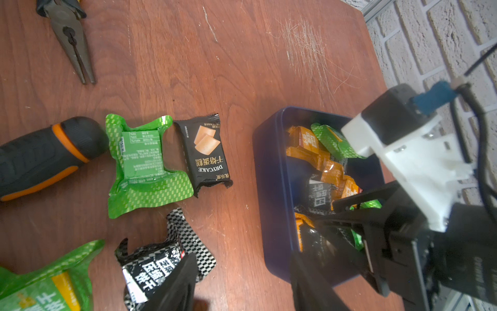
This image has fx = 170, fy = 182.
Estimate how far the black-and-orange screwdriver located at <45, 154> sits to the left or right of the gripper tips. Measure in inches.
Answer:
5.4 in left
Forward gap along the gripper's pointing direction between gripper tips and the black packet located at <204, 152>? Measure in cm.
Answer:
11.0 cm
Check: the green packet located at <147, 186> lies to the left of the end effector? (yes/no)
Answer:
yes
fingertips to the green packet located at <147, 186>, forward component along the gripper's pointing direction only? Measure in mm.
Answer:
67 mm
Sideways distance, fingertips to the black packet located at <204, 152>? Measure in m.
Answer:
0.044 m left
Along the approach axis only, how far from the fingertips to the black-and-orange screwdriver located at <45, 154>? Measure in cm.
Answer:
4.6 cm
